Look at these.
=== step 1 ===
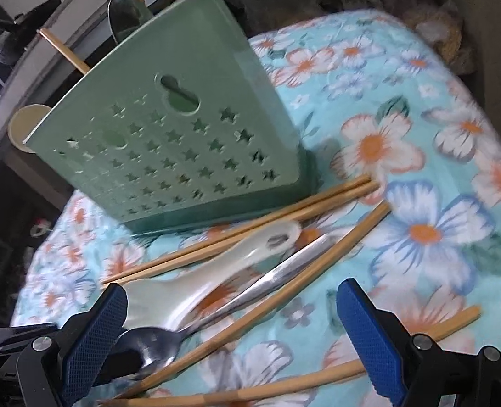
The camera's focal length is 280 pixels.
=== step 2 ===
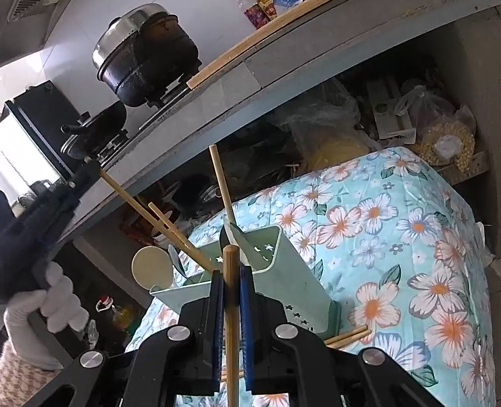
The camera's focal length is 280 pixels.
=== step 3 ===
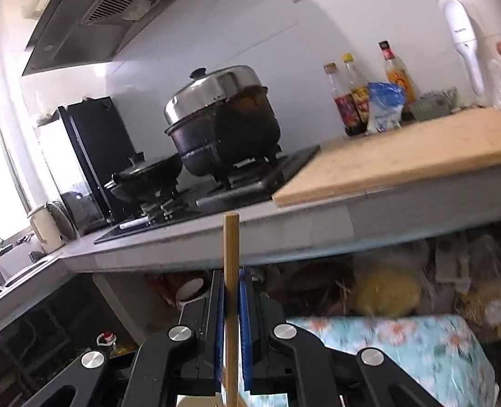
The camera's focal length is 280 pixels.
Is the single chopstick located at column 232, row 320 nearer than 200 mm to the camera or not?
yes
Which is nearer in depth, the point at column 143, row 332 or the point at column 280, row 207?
point at column 280, row 207
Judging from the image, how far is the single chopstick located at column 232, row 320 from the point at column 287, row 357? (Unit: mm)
42
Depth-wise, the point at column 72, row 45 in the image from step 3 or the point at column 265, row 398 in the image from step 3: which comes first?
point at column 265, row 398 in the image from step 3
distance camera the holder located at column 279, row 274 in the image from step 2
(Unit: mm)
230
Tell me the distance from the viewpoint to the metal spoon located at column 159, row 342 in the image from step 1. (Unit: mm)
160
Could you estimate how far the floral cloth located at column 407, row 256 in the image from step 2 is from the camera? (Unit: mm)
290
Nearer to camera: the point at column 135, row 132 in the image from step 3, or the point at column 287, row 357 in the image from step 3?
point at column 287, row 357 in the image from step 3
